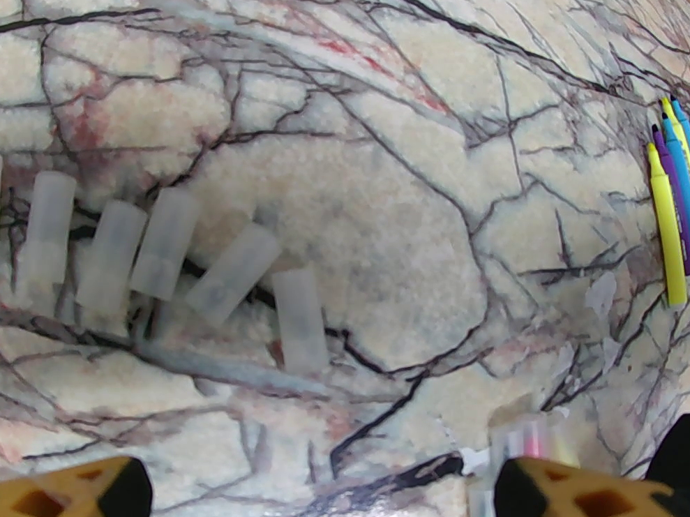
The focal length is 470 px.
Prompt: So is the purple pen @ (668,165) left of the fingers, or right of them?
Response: right

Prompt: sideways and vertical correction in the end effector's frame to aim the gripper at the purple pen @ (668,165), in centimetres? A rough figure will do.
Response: 27 right; 2 up

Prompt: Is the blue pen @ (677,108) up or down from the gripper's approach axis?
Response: up

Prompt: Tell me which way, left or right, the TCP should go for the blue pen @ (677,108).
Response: right

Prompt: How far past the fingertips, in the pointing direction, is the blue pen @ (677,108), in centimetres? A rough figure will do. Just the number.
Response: 25

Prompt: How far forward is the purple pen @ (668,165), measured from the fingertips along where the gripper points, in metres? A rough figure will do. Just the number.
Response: 0.20

